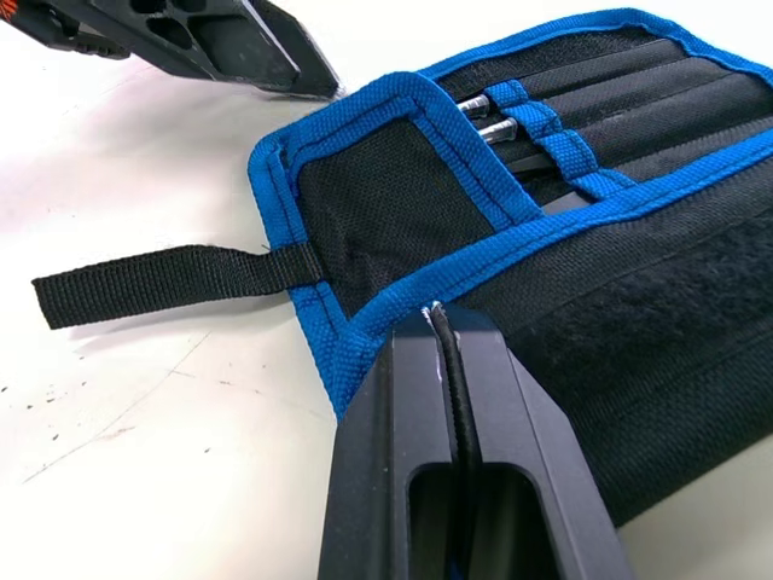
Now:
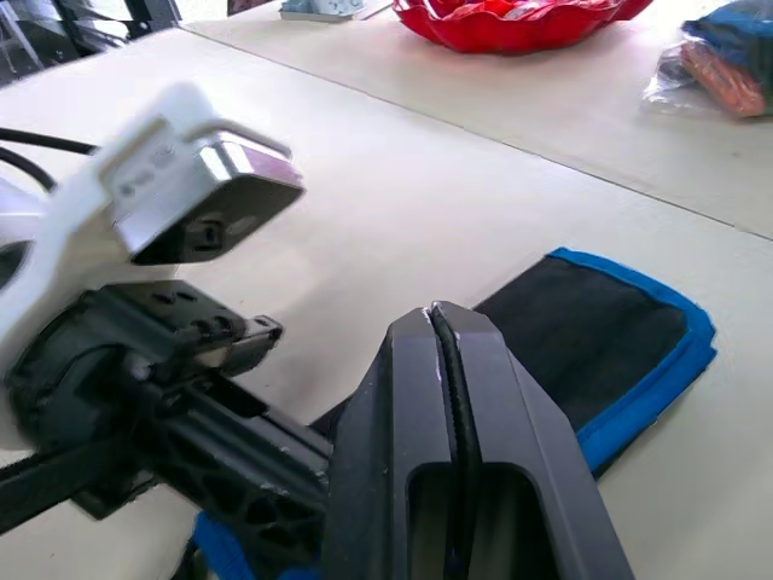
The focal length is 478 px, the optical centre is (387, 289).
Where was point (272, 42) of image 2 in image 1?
out of view
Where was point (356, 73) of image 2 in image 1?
out of view
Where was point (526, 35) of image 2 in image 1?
out of view
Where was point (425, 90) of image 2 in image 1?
out of view
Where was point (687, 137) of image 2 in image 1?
out of view
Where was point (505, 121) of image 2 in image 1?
out of view
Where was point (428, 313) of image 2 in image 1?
on the gripper
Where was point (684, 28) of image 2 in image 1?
out of view
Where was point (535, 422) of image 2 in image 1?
on the gripper
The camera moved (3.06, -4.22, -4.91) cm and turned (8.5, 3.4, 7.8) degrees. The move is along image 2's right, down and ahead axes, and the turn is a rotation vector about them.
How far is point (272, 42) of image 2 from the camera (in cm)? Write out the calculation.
Match in image 1: out of view, so can't triangulate
Depth ≈ 55.9 cm
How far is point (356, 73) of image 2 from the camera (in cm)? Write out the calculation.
Match in image 1: out of view, so can't triangulate
Depth ≈ 45.0 cm
